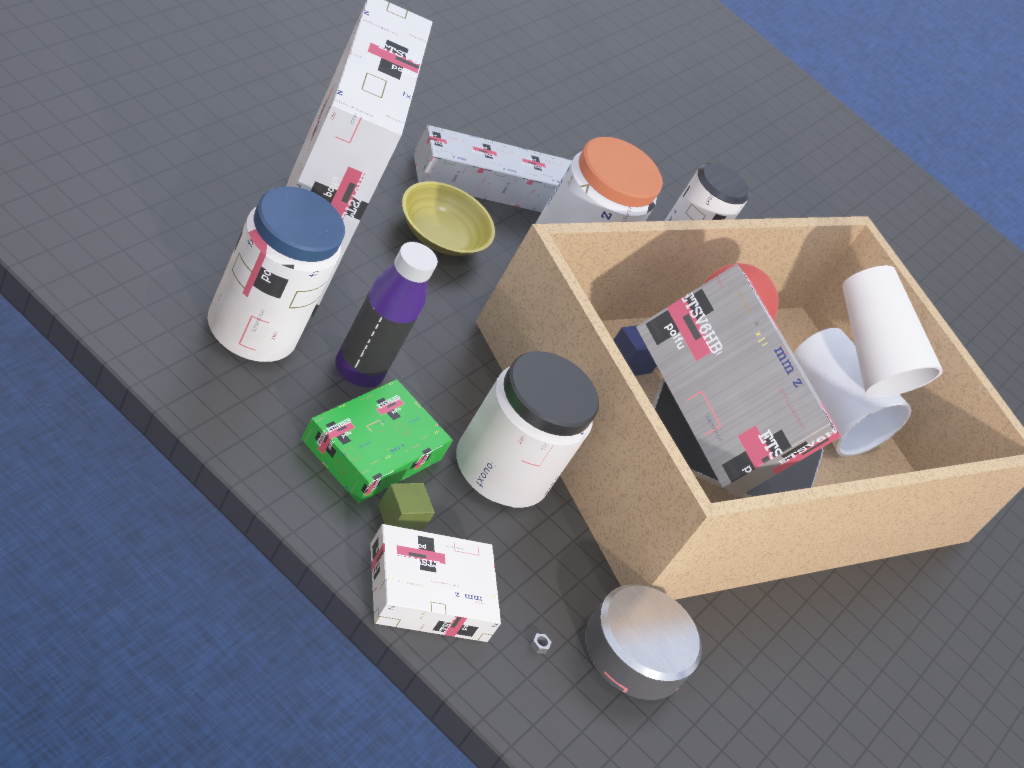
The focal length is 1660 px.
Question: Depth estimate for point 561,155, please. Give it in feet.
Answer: 5.5 ft.

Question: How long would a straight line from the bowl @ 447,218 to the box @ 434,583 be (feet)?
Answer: 1.4 ft.

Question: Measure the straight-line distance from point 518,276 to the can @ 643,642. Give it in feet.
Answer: 1.1 ft.

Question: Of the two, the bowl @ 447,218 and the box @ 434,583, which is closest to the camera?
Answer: The box.

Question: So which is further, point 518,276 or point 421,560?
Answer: Point 518,276.

